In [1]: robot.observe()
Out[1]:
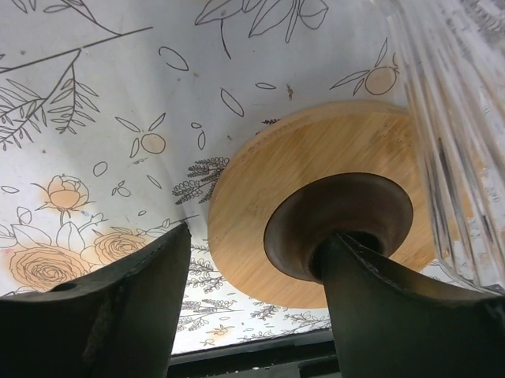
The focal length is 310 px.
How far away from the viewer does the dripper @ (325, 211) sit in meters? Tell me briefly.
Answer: 0.131 meters, roughly.
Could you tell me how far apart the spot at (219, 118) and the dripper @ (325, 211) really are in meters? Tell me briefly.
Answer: Best guess: 0.058 meters.
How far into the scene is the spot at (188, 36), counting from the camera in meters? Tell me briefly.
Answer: I'd estimate 0.099 meters.
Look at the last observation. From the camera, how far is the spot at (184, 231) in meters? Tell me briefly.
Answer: That's 0.139 meters.
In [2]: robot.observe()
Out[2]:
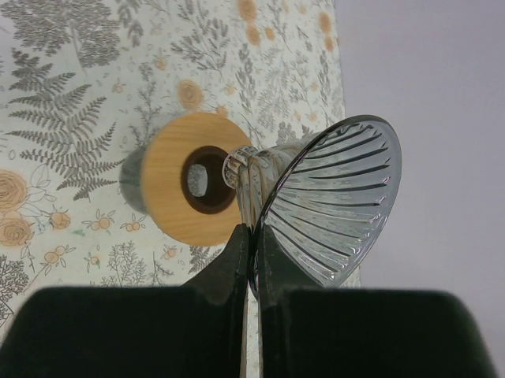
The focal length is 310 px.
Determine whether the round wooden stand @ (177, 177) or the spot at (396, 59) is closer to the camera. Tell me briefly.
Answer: It looks like the round wooden stand @ (177, 177) is nearer.
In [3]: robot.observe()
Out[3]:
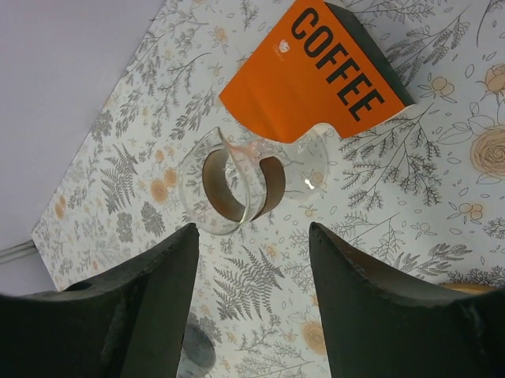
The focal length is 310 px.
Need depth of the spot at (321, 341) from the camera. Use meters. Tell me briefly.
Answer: Its depth is about 0.382 meters.
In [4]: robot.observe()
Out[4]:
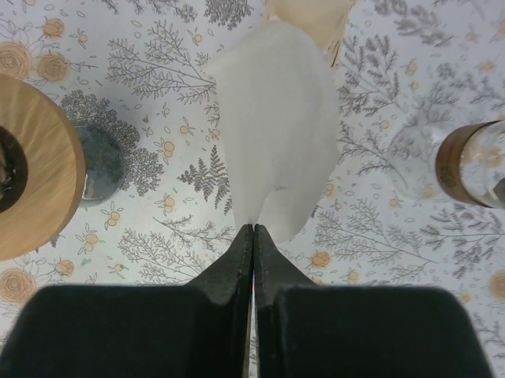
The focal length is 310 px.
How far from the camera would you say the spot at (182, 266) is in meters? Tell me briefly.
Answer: I'd say 0.347 meters.
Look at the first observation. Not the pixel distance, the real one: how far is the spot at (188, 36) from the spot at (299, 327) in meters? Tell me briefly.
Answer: Roughly 0.196 meters in a straight line.
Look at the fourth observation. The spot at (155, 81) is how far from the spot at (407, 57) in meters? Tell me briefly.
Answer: About 0.276 meters apart.
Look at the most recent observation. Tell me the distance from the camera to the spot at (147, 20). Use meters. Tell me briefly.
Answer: 0.317 meters.
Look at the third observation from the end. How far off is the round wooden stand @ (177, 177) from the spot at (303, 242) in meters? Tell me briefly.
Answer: Looks like 0.123 meters.
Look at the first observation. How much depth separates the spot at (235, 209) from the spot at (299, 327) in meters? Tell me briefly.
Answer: 0.086 meters.
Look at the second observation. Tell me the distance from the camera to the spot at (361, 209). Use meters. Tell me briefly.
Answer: About 0.191 meters.
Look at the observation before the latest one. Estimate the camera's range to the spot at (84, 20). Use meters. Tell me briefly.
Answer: Somewhere near 0.362 meters.
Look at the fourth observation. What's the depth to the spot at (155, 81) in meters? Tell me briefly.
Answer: Looks like 0.324 meters.
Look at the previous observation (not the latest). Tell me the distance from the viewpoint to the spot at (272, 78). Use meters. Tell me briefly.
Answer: It's roughly 0.272 meters from the lens.
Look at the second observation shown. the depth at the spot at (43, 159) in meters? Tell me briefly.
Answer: The depth is 0.312 meters.
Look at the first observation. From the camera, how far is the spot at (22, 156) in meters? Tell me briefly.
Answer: The depth is 0.119 meters.
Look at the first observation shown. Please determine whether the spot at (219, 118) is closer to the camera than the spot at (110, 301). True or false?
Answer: False
